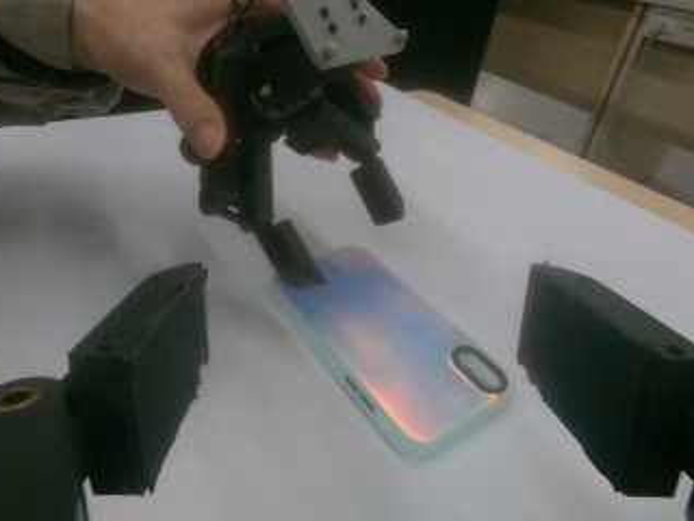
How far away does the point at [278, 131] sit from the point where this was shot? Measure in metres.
0.241
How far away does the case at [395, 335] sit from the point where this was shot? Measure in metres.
0.278
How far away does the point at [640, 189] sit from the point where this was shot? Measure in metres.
0.515
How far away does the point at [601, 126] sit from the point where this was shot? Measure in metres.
1.668
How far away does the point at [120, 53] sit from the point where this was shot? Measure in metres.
0.227
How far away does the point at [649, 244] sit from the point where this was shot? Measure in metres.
0.388
